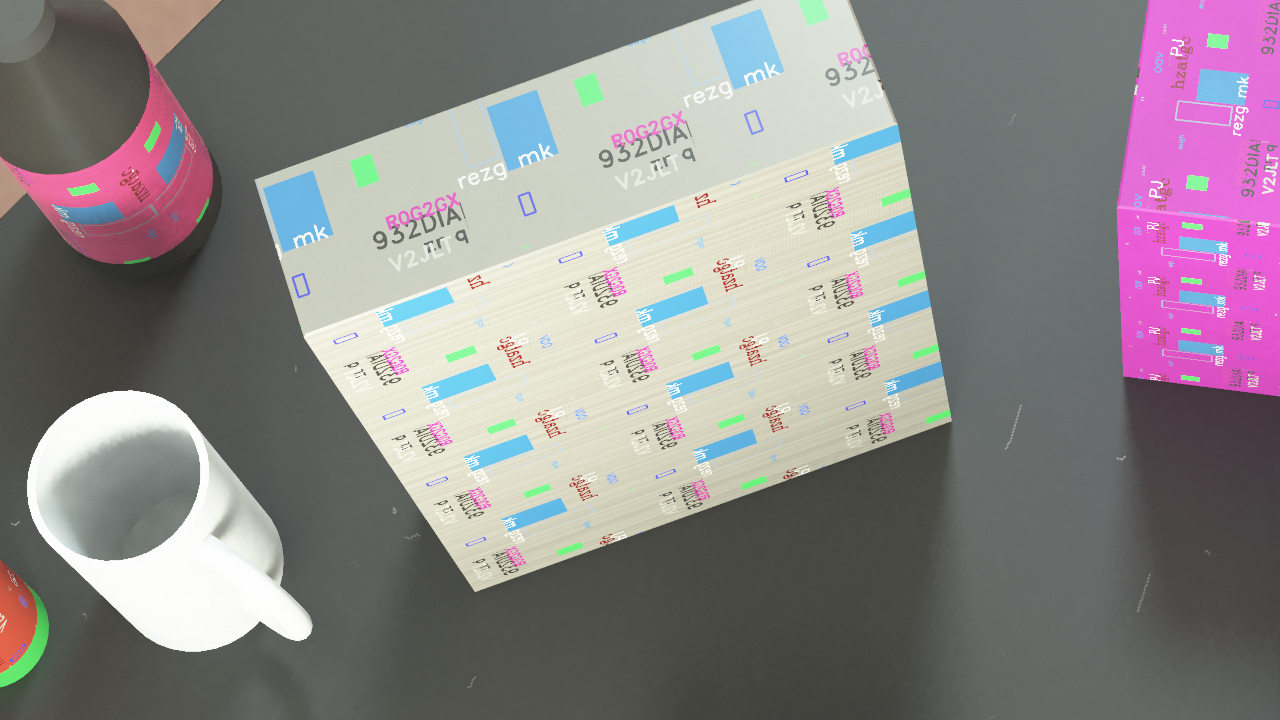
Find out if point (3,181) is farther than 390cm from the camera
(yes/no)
no
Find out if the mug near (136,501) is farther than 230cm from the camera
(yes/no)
no
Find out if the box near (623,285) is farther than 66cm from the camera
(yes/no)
yes
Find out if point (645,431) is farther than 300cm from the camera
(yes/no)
no
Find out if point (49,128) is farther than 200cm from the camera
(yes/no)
no
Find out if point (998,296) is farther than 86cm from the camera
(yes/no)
yes
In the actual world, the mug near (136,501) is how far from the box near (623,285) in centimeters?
31
